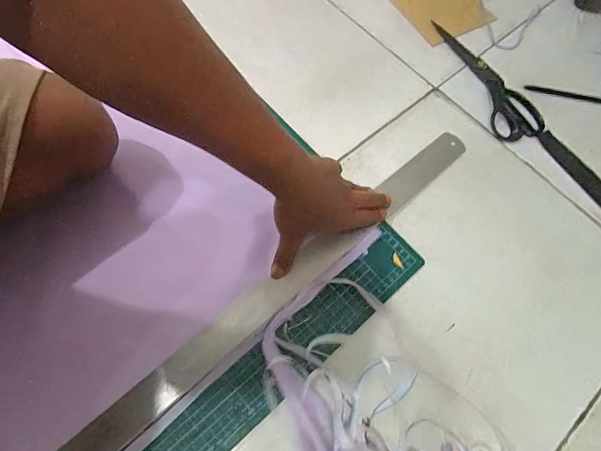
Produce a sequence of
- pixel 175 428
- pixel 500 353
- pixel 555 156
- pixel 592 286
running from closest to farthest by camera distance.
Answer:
pixel 175 428, pixel 500 353, pixel 592 286, pixel 555 156

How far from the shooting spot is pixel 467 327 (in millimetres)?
427

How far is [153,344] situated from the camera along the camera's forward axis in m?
0.384

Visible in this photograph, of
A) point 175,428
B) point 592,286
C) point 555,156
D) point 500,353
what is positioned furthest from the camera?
point 555,156

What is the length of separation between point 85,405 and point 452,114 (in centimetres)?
58.3

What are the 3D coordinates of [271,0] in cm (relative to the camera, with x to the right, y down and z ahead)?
(-4.8, -37.7, 61.4)

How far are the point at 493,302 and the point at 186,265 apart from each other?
37.0cm

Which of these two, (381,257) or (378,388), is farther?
(381,257)

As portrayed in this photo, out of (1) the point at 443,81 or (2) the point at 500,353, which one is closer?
(2) the point at 500,353

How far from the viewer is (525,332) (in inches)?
16.92

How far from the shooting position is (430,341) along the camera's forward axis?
16.28 inches

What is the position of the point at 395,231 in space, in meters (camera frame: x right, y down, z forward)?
(0.119, 0.007, 0.462)

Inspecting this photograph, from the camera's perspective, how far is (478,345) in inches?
16.40

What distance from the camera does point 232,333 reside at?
1.288 ft

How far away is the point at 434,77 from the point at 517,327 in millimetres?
373

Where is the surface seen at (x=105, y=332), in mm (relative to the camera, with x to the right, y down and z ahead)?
(-205, 113, 386)

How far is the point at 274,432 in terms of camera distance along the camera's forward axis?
1.204 ft

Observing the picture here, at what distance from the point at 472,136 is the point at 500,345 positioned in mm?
288

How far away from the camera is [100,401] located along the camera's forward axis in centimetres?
36.7

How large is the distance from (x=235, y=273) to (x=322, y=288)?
0.101 metres

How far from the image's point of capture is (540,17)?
624 millimetres

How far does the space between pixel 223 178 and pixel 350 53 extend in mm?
307

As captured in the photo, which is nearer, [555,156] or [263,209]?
[263,209]
